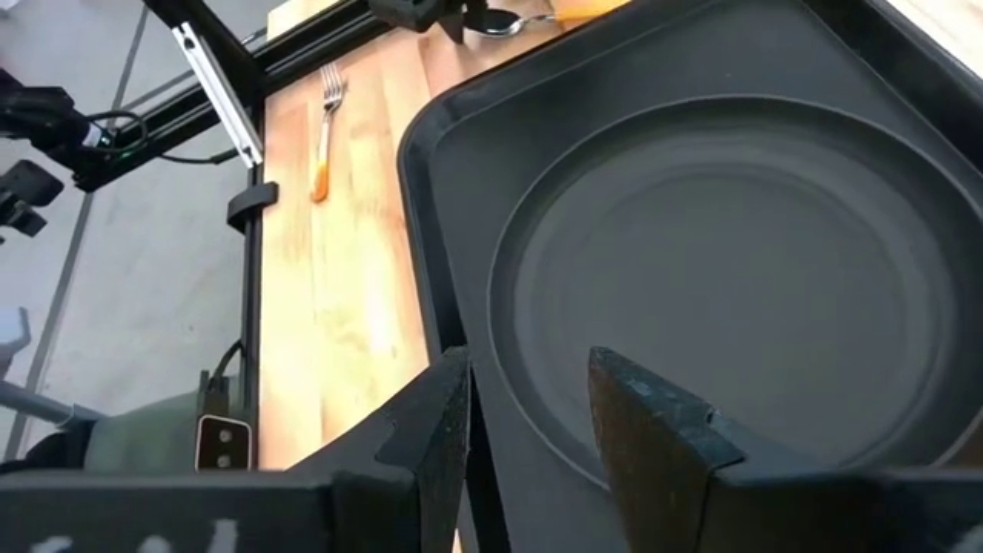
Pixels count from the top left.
Operator: Given that the tray @ (438, 169) won't move, must the plate @ (722, 277) go left or right to reach it?
Robot: Left.
Operator: Ignoring left and right, is the tray @ (438, 169) up or down from the plate @ (722, 277) in the picture?
Robot: Up.
Operator: Hey, if I nudge the gripper 360 mm forward, are the fingertips going to end up past the plate @ (722, 277)?
Robot: Yes.
